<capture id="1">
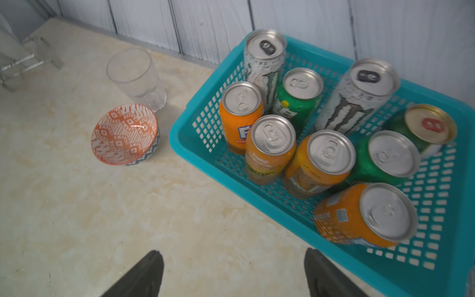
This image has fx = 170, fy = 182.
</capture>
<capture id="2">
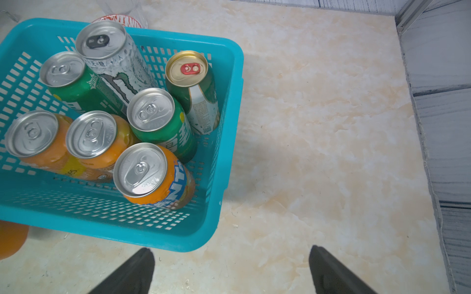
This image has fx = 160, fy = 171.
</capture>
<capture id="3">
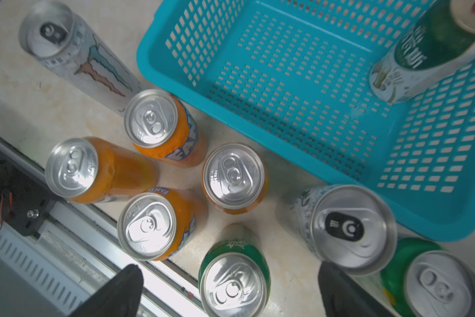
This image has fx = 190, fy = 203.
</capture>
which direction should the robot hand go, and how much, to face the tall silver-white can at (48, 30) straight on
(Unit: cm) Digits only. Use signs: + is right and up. -16.7, +10.9
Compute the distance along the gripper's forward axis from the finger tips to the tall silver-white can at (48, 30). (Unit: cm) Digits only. 13.5
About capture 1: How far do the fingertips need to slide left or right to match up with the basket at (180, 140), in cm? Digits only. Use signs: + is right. -7.8
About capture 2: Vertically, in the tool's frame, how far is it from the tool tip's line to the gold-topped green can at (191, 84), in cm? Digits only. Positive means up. +7.1
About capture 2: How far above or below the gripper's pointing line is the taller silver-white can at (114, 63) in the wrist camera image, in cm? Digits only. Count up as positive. +9.1
